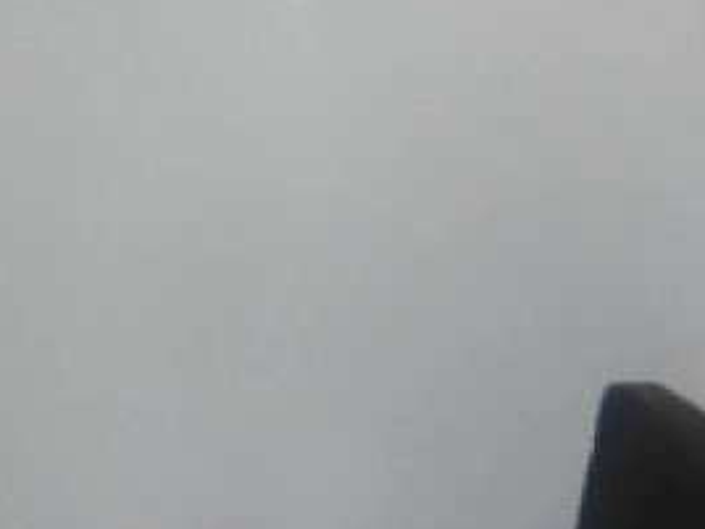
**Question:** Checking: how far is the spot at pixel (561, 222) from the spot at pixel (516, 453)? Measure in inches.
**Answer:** approximately 3.0 in

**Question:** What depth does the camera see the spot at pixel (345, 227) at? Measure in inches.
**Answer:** approximately 15.8 in

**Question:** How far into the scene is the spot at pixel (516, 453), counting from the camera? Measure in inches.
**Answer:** approximately 14.8 in

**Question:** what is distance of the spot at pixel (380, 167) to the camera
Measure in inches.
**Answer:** approximately 16.3 in

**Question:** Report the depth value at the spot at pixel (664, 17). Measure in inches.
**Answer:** approximately 18.1 in

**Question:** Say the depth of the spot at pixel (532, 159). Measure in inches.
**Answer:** approximately 16.7 in

